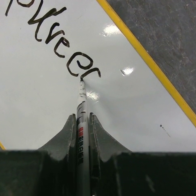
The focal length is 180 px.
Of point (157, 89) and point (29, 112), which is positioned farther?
point (29, 112)

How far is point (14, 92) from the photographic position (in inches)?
9.28

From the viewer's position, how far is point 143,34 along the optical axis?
1.296 ft

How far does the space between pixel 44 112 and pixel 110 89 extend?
0.098 meters

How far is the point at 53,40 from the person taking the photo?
188mm

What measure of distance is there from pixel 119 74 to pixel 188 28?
33.5 centimetres

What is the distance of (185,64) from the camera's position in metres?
0.402

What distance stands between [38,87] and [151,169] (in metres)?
0.203

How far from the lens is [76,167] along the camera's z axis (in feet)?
0.322

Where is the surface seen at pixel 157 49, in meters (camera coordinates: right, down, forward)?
(0.129, -0.107, 0.395)

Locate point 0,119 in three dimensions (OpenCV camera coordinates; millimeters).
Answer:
(-153, 33, 267)

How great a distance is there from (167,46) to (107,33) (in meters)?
0.281

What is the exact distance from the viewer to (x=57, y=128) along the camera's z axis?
22.6 centimetres

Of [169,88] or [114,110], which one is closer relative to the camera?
[169,88]

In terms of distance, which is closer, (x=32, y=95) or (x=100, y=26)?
(x=100, y=26)

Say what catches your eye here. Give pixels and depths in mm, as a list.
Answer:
- grey marker [81, 110]: 136 mm
- board [28, 93]: 227 mm
- writing [58, 43]: 187 mm

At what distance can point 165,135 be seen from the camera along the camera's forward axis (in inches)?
6.93

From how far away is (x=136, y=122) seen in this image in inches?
7.20
